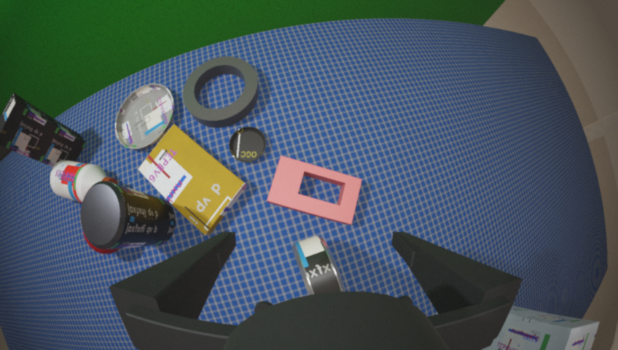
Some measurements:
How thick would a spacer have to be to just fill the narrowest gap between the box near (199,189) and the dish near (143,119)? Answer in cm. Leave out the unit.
0.7
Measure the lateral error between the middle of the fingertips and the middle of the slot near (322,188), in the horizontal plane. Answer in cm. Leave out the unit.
6.2
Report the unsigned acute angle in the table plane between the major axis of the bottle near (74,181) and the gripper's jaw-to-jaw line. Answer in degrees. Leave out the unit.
5
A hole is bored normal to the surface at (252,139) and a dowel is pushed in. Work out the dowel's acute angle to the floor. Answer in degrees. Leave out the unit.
90
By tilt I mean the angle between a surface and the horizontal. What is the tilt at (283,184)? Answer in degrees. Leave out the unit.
0
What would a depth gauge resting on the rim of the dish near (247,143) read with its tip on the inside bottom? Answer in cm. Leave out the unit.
0.8
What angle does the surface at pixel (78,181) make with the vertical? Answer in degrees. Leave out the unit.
86
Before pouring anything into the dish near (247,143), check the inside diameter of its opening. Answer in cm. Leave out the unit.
4.8
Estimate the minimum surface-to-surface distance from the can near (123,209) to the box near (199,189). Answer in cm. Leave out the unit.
0.5
